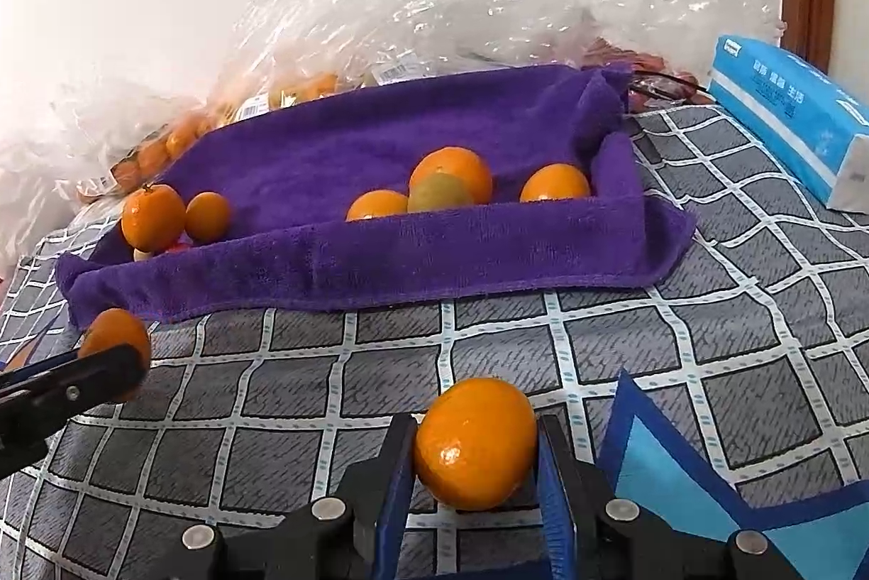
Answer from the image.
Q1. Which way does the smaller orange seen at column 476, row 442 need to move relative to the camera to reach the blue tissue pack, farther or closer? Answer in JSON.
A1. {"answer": "farther"}

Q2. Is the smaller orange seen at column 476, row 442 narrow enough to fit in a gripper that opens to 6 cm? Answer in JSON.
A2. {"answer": true}

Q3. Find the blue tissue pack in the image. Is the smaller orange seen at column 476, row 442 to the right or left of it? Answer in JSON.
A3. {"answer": "left"}

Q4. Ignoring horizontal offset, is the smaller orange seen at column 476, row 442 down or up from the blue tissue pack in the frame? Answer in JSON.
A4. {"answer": "down"}

